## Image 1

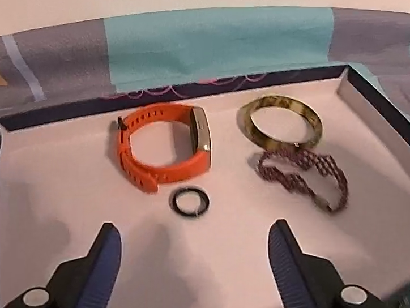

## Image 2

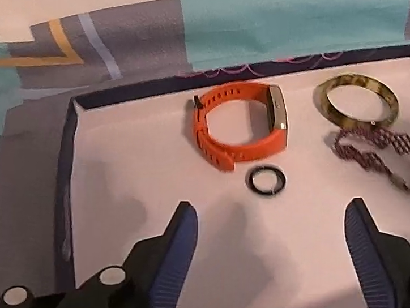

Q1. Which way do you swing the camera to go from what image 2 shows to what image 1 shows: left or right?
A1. right

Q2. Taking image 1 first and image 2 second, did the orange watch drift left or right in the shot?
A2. right

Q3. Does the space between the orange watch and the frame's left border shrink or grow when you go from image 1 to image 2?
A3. grow

